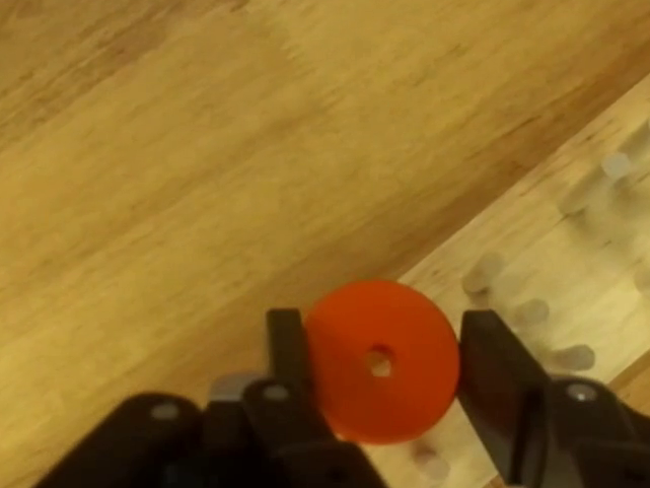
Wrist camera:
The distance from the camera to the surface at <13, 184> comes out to 23 centimetres.
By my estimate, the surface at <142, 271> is 22 centimetres from the camera.
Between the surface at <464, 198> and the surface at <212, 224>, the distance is 7 centimetres.
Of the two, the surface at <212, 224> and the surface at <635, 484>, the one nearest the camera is the surface at <635, 484>.
